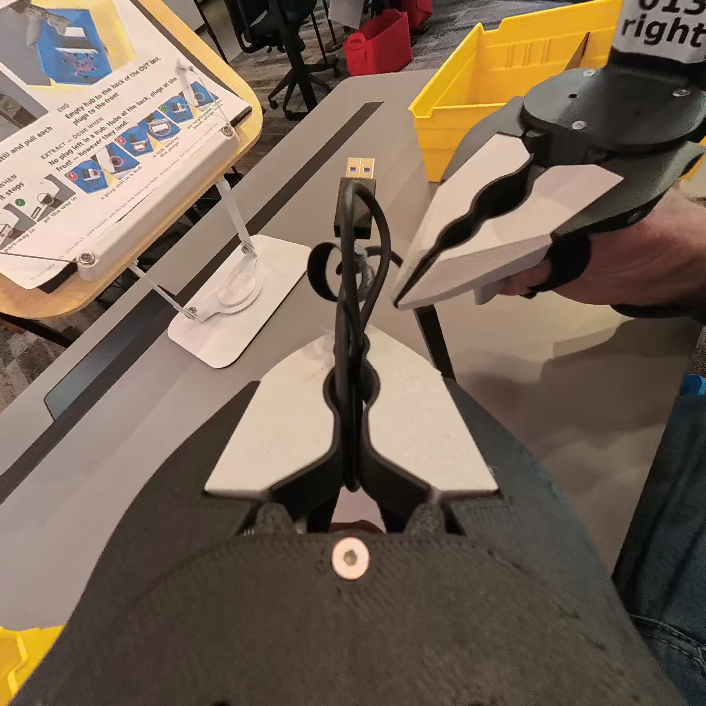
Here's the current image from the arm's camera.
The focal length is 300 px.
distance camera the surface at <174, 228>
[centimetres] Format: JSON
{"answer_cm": 206.0}
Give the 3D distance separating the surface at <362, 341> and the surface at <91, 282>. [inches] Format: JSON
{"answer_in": 12.1}
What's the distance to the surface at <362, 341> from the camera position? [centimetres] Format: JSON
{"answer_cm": 10.8}
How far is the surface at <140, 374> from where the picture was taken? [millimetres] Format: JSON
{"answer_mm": 438}
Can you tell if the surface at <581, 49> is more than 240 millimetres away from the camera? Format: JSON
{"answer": true}
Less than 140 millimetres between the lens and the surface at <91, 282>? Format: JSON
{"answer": false}
